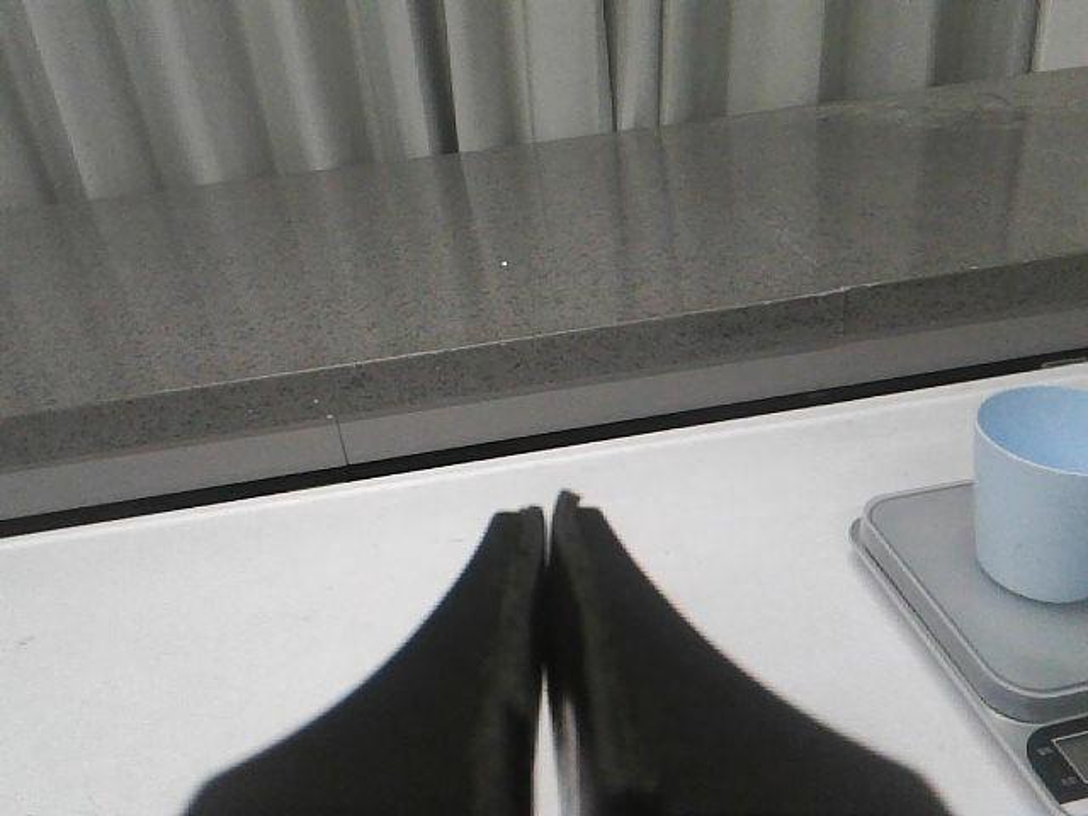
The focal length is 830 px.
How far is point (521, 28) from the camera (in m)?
1.105
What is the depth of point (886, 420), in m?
0.616
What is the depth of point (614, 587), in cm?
9.4
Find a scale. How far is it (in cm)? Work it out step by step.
Location: (1014, 653)
Endpoints: (952, 677), (1050, 604)
Apparent size = √((1050 − 952)² + (677 − 604)²) = 122 px
Real size ≈ 5.8 cm
Distance from the camera = focal length × real size / apparent size = 830 × 5.8 / 122 = 39.5 cm
